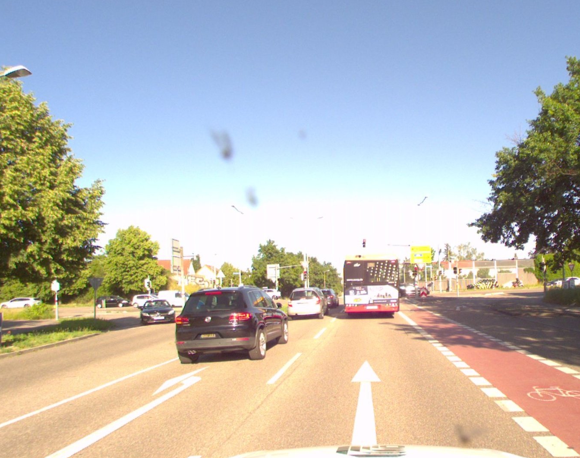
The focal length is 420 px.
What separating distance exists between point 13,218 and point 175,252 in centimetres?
2955

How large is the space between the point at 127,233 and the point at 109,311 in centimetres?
3044

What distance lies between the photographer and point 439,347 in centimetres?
952

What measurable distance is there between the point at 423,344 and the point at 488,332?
3454 mm

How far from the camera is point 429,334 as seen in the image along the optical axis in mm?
12056

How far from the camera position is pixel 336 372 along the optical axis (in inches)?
288

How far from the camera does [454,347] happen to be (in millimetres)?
9408

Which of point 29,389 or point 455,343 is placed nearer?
point 29,389

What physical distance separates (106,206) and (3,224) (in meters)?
3.48

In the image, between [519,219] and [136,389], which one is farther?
[519,219]

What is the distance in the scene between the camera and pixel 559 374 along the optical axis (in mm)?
6073

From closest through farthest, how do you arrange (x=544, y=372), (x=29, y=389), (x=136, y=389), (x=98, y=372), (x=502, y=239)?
(x=544, y=372), (x=136, y=389), (x=29, y=389), (x=98, y=372), (x=502, y=239)

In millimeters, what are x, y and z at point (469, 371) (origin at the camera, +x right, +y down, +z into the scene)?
(3198, 2486, 6786)

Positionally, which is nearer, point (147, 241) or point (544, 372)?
point (544, 372)

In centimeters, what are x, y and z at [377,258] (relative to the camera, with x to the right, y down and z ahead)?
(406, 133, 1861)

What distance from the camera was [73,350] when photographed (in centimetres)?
1447

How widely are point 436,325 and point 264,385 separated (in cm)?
1024

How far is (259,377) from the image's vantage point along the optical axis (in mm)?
7347

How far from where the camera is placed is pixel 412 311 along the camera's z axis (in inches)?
901

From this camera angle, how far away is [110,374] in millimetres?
8985

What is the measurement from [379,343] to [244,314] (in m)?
3.96

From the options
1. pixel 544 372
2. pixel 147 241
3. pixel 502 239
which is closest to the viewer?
pixel 544 372

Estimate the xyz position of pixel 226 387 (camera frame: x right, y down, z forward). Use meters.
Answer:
(-0.99, 2.54, 6.79)
